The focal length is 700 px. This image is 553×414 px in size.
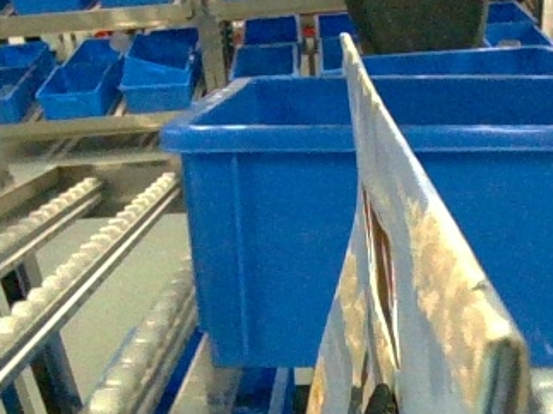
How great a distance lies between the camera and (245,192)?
18.34 inches

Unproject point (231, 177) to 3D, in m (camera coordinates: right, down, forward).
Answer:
(-0.029, -0.019, 0.461)

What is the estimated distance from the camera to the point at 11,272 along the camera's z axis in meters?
1.000

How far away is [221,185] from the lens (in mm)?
466

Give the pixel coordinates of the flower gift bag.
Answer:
[415, 343]

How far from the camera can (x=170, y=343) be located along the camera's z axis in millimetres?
618

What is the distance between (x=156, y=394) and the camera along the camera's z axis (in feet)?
1.809

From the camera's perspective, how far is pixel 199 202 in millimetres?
473

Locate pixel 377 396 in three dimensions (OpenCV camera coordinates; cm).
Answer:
(1.3, 2.5, 8.7)

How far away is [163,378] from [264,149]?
24.0 centimetres

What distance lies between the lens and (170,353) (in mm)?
611

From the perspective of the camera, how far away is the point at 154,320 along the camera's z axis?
64.6 cm
